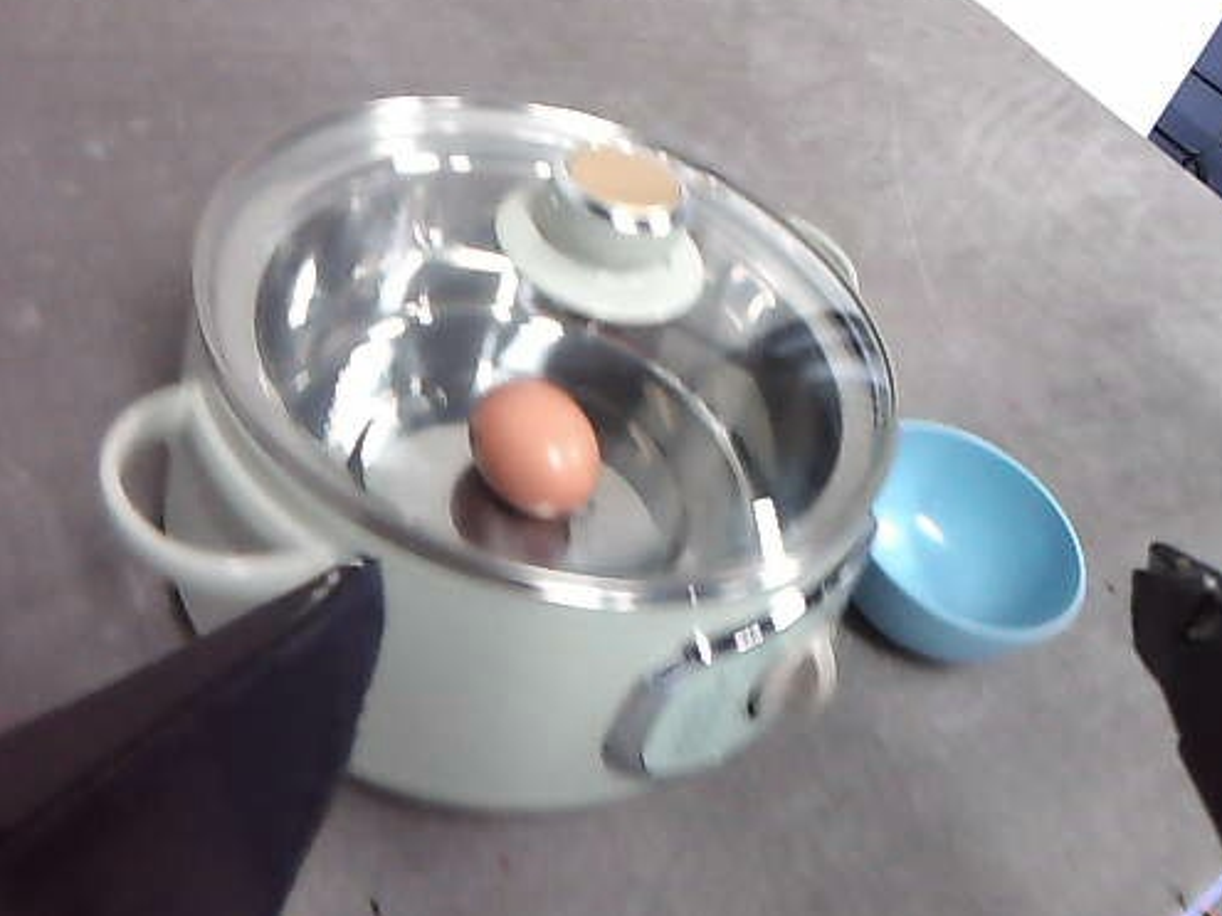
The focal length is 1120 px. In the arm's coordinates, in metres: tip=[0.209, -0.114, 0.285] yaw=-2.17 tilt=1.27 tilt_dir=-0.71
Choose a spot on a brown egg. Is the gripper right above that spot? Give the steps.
Brown egg: pixel (536, 450)
Going straight down, the gripper lands: below the image
Gap right in the image ≈ -0.020 m
Gap up in the image ≈ 0.212 m
Image right, in the arm's axes = (cos(yaw), sin(yaw)) = (cos(-2.17), sin(-2.17)) = (-0.564, -0.826)
Image up, in the arm's axes = (-sin(yaw), cos(yaw)) = (0.826, -0.564)
Move = gap right * image right + gap up * image up = -0.020 * (-0.564, -0.826) + 0.212 * (0.826, -0.564) = (0.186, -0.103) m
Target = tip + move = (0.209, -0.114) + (0.186, -0.103) = (0.395, -0.217) m
Distance to move = sqrt(0.186^2 + (-0.103)^2) = 0.213 m
Lined up (within 0.02 m)? 0.213 >= 0.02, so no
